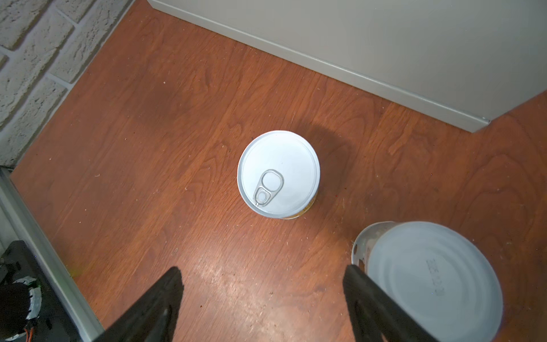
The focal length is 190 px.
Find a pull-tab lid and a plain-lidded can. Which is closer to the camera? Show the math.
Pull-tab lid: pixel (278, 174), depth: about 17.3 cm
Plain-lidded can: pixel (429, 284), depth: about 12.9 cm
Compare the depths: 12.9 < 17.3
Closer: plain-lidded can
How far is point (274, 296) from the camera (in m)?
0.205
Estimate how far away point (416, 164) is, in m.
0.200
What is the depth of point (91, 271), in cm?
27.2
